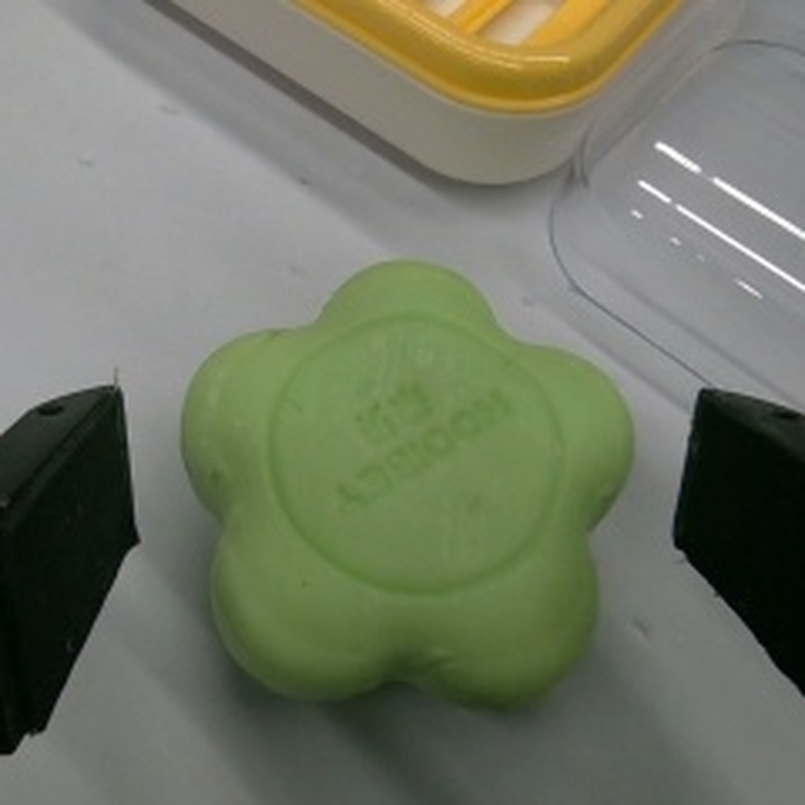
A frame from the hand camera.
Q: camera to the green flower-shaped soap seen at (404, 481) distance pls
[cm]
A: About 9 cm
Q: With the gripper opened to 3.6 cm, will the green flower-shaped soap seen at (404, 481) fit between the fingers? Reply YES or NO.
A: NO
